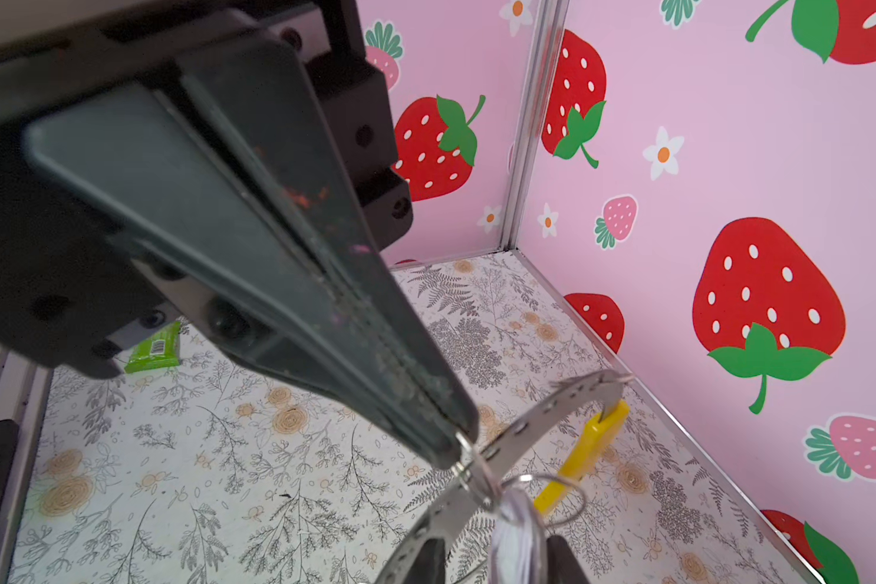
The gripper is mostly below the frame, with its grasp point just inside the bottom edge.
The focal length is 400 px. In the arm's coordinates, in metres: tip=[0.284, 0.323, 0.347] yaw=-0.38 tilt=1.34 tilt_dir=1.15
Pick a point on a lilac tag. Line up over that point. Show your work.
Lilac tag: at (514, 559)
Going straight down, the gripper lands at: (490, 562)
Offset right in the image ≈ 0.005 m
Offset up in the image ≈ -0.001 m
Image right, in the arm's axes = (cos(yaw), sin(yaw)) = (cos(-0.38), sin(-0.38)) = (0.929, -0.371)
Image up, in the arm's axes = (-sin(yaw), cos(yaw)) = (0.371, 0.929)
Move = offset right × image right + offset up × image up = 0.005 × (0.929, -0.371) + (-0.001) × (0.371, 0.929) = (0.004, -0.003) m
Target = tip + move = (0.284, 0.323) + (0.004, -0.003) = (0.288, 0.320) m
Distance to move = √(0.004² + (-0.003)²) = 0.005 m
Already lined up (within 0.02 m)? 0.005 < 0.02, so yes
